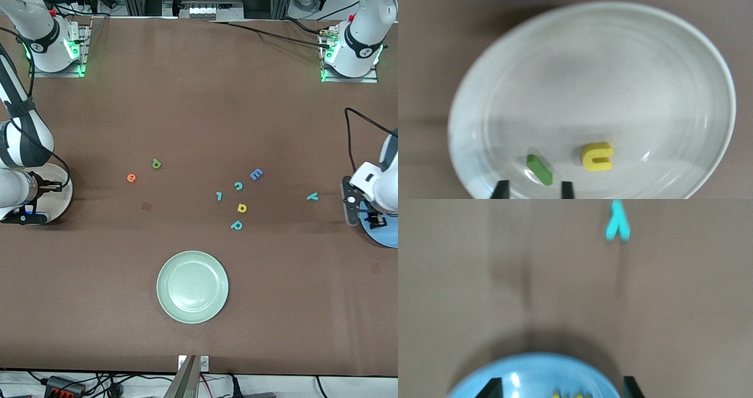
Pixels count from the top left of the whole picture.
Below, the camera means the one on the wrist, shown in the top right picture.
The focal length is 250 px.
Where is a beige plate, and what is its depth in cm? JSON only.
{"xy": [634, 79], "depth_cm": 17.2}
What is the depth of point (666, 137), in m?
0.195
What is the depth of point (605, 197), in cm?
22.5
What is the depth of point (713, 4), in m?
0.155
